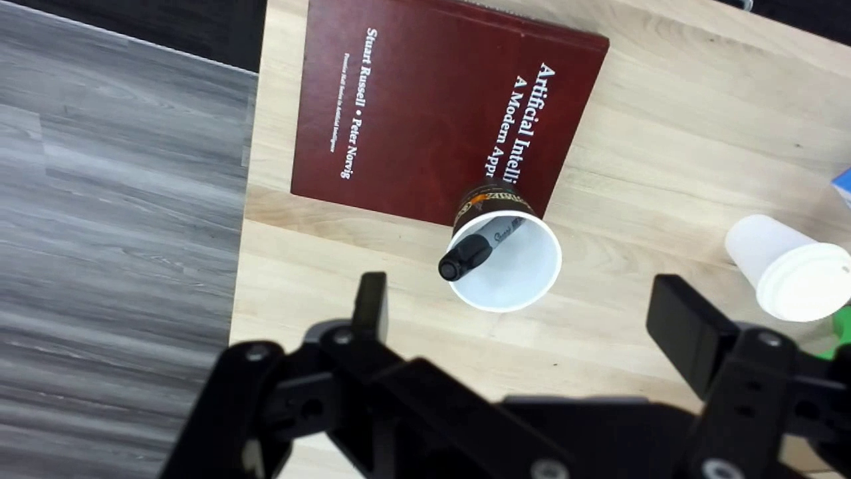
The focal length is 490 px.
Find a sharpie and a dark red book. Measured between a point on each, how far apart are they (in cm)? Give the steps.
Sharpie: at (474, 248), depth ≈ 36.0 cm
Dark red book: at (447, 84), depth ≈ 41.2 cm
Offset in the image plane ≈ 13.9 cm
Depth offset = 41.2 − 36.0 = 5.2 cm
Distance = √(offset in the image plane² + depth offset²) = √(13.9² + 5.2²) = 14.8 cm
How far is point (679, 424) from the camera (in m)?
0.09
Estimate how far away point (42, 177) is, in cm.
141.2
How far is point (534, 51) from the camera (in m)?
0.40
